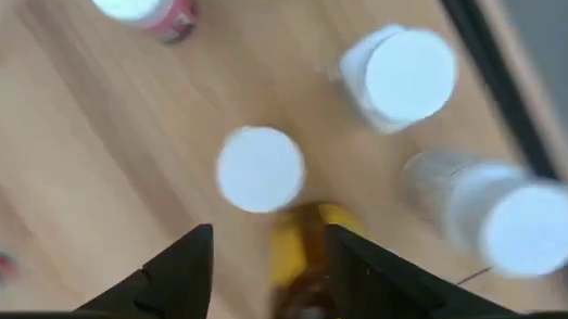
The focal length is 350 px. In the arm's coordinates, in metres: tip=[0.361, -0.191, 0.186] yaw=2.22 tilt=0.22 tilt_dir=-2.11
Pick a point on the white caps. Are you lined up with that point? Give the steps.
White caps: pixel (260, 169)
Going straight down, the gripper lands at: (272, 190)
Error right in the picture ≈ -0.007 m
Error up in the picture ≈ 0.010 m
Picture right, in the arm's axes = (cos(yaw), sin(yaw)) = (cos(2.22), sin(2.22)) = (-0.605, 0.797)
Picture up, in the arm's axes = (-sin(yaw), cos(yaw)) = (-0.797, -0.605)
Move = error right * picture right + error up * picture up = -0.007 * (-0.605, 0.797) + 0.010 * (-0.797, -0.605) = (-0.004, -0.012) m
Goal = tip + move = (0.361, -0.191) + (-0.004, -0.012) = (0.357, -0.203) m
Distance to move = sqrt((-0.004)^2 + (-0.012)^2) = 0.013 m
Lined up (within 0.02 m)? 0.013 < 0.02, so yes
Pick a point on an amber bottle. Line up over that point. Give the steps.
Amber bottle: pixel (307, 289)
Going straight down, the gripper lands at: (272, 190)
Error right in the picture ≈ 0.016 m
Error up in the picture ≈ -0.037 m
Picture right, in the arm's axes = (cos(yaw), sin(yaw)) = (cos(2.22), sin(2.22)) = (-0.605, 0.797)
Picture up, in the arm's axes = (-sin(yaw), cos(yaw)) = (-0.797, -0.605)
Move = error right * picture right + error up * picture up = 0.016 * (-0.605, 0.797) + (-0.037) * (-0.797, -0.605) = (0.020, 0.035) m
Goal = tip + move = (0.361, -0.191) + (0.020, 0.035) = (0.381, -0.156) m
Distance to move = sqrt(0.020^2 + 0.035^2) = 0.040 m
Lined up before the move (within 0.02 m)? 0.040 >= 0.02, so no
